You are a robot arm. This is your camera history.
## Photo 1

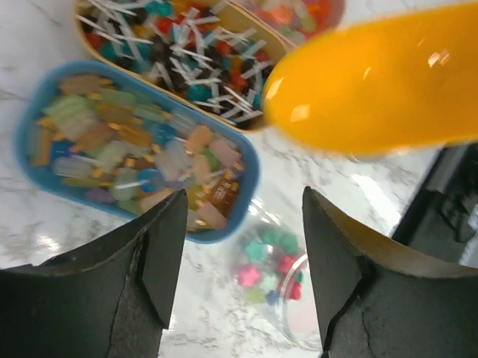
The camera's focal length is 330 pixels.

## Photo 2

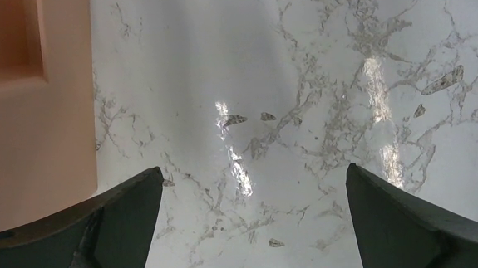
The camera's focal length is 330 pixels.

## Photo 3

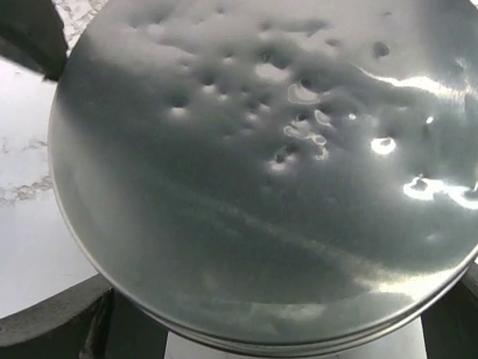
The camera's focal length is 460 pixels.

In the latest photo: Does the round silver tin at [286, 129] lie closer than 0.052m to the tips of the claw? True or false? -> False
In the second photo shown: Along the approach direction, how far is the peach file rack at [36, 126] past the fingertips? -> About 0.017m along the axis.
